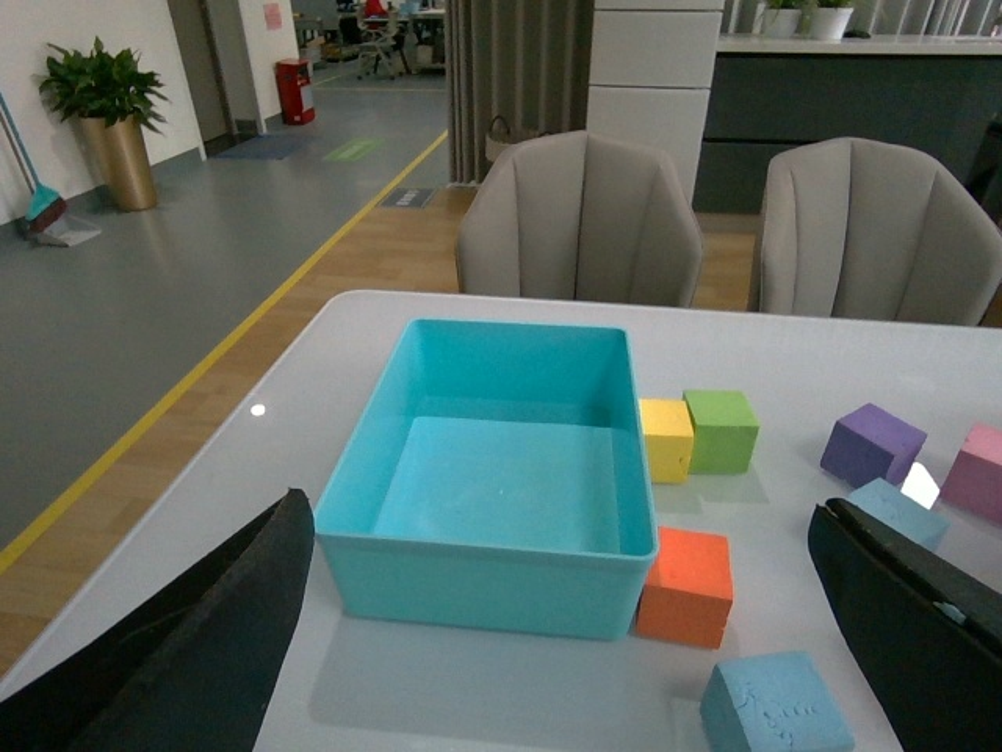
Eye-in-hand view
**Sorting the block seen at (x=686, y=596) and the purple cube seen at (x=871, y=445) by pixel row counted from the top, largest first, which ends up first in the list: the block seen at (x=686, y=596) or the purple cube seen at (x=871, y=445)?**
the block

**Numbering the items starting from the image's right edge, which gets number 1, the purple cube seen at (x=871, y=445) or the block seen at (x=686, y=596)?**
the purple cube

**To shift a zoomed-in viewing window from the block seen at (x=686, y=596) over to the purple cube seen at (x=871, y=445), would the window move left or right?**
right

